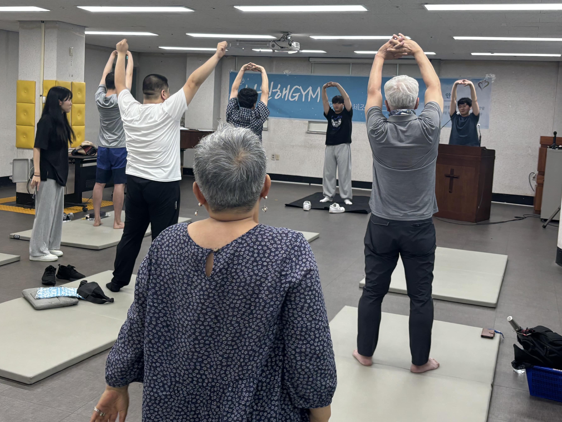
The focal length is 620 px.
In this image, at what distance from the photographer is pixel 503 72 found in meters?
11.5

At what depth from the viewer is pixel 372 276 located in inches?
133

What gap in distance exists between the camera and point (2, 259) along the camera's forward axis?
5354 mm

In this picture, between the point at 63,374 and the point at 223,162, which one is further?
the point at 63,374

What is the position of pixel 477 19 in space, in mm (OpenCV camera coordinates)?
(2022, -1975, 6426)

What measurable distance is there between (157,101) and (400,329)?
224cm

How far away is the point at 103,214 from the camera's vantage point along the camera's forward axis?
803 cm

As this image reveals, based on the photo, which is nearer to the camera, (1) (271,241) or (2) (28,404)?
(1) (271,241)

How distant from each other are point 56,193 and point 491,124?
8.77 m

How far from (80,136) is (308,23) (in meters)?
3.84

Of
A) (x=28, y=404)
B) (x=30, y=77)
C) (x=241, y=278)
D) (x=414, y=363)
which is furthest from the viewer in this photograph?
(x=30, y=77)

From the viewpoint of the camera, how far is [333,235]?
755cm

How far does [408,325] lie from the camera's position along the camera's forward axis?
158 inches

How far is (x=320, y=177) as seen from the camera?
12860 millimetres

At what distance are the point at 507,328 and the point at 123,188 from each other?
468 centimetres

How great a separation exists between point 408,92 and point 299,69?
9.84 metres

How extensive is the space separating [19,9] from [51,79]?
142 cm

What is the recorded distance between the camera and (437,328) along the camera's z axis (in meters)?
4.35

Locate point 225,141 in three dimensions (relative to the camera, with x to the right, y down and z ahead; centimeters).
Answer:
(-13, -16, 143)

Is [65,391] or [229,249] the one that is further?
[65,391]

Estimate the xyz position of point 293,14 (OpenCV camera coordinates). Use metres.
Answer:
(0.13, -2.13, 6.66)

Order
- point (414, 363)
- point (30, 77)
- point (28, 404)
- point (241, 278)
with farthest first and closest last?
point (30, 77) > point (414, 363) > point (28, 404) > point (241, 278)

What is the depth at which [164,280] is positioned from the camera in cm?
145
